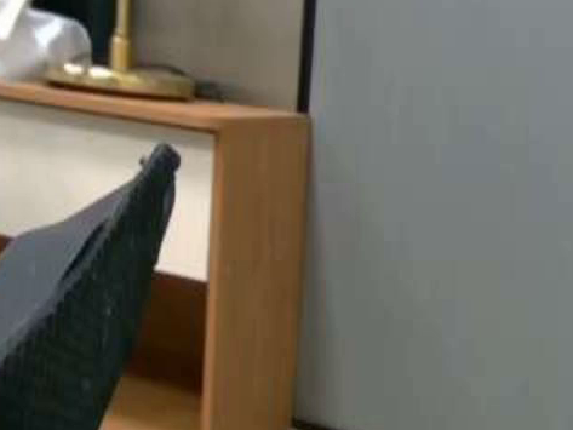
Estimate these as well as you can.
Relative to the camera, point (201,4) is deeper than point (454,66) by 18 cm.
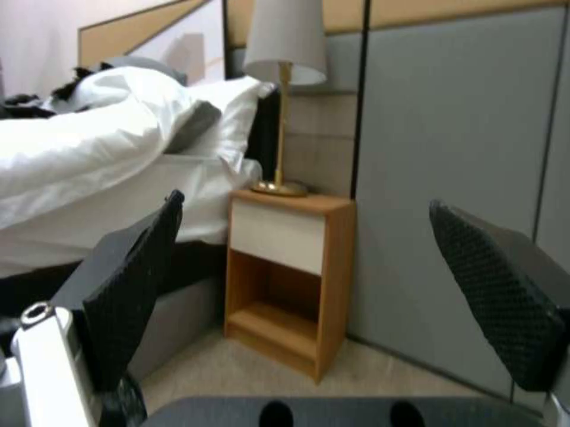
Relative to the camera, point (216,140) is deeper than point (255,384) by 23 cm.
